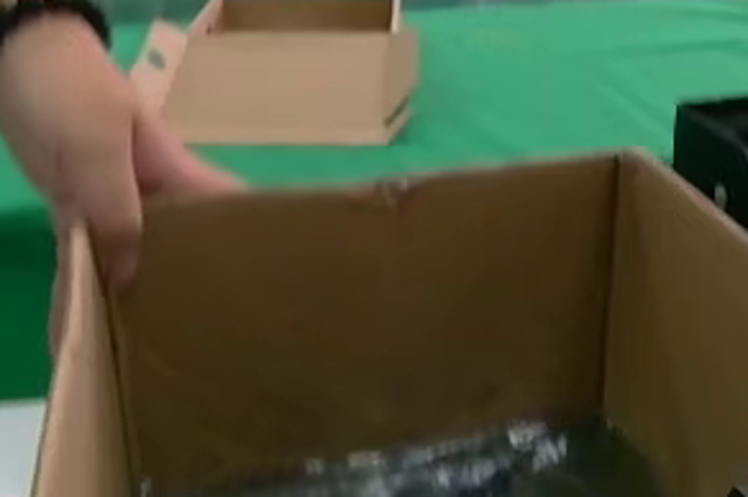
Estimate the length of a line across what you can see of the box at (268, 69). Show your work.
Actual size ≈ 28.9 cm
Edge pixels: (139, 69), (416, 69)
Size in the image = 416 - 139 = 277 px
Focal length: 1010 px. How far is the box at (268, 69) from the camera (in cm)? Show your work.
Depth = focal length * actual size / size in the image = 1010 * 28.9 / 277 = 105.4 cm
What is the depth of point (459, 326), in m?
0.461
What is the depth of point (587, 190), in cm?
45.5
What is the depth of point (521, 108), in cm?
103.9
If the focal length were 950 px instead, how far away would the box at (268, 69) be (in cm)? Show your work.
Depth = focal length * actual size / size in the image = 950 * 28.9 / 277 = 99.1 cm
